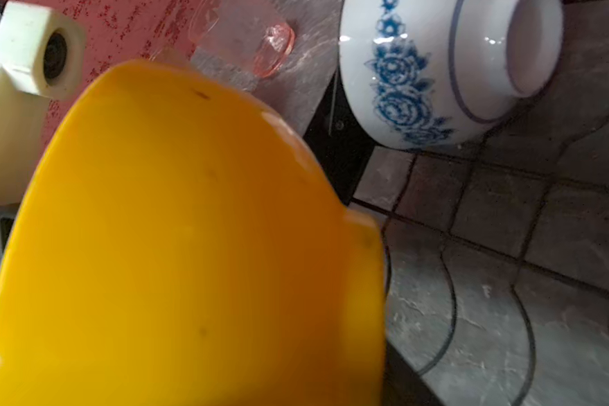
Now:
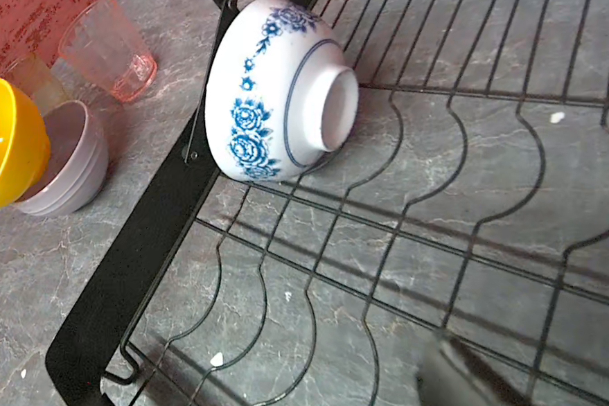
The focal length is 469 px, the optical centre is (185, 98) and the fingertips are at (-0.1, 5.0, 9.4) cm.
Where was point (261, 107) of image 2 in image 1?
[413, 54]
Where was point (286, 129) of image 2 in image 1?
[454, 75]
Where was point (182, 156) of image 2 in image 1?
[326, 129]
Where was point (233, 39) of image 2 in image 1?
out of view
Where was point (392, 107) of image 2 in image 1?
out of view
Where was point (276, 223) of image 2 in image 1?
[459, 198]
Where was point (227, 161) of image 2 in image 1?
[379, 127]
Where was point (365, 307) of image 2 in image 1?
out of view
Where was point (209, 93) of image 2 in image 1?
[343, 47]
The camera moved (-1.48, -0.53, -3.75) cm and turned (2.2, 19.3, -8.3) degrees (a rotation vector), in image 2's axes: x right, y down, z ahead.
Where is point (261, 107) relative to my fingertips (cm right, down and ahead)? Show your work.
Same point in image 1: (413, 54)
Lens distortion: small
Corrected for the turn = (413, 54) rotated by (-2.2, -19.3, 8.3) degrees = (242, 95)
Disparity in x = 242 - 261 = -19 px
Pixels from centre = 242 - 185 = 57 px
Depth = (focal length · move right - pixels from centre · move ahead) / disparity = (469 · (-1.48) - 57 · (-3.75)) / (-19) = (-694.12 - (-213.75)) / (-19) = -480.37 / (-19) = 25.3 cm
Right of the camera = (x - centre x) · depth / focal length = (261 - 185) · 25.3 / 469 = 4.1 cm
Down from the camera = (y - centre y) · depth / focal length = (107 - 98) · 25.3 / 469 = 0.5 cm
Offset = (right, down, depth) - fingertips = (4.1, 0.5, 25.3) - (-0.1, 5.0, 9.4) = (4.2, -4.5, 15.9) cm
Between the fingers? no
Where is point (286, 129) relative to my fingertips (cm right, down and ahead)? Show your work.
Same point in image 1: (454, 75)
Lens distortion: small
Corrected for the turn = (454, 75) rotated by (-2.2, -19.3, 8.3) degrees = (272, 119)
Disparity in x = 272 - 286 = -14 px
Pixels from centre = 272 - 185 = 87 px
Depth = (focal length · move right - pixels from centre · move ahead) / disparity = (469 · (-1.48) - 87 · (-3.75)) / (-14) = (-694.12 - (-326.25)) / (-14) = -367.87 / (-14) = 26.3 cm
Right of the camera = (x - centre x) · depth / focal length = (286 - 185) · 26.3 / 469 = 5.7 cm
Down from the camera = (y - centre y) · depth / focal length = (129 - 98) · 26.3 / 469 = 1.7 cm
Offset = (right, down, depth) - fingertips = (5.7, 1.7, 26.3) - (-0.1, 5.0, 9.4) = (5.8, -3.3, 16.9) cm
Between the fingers? no
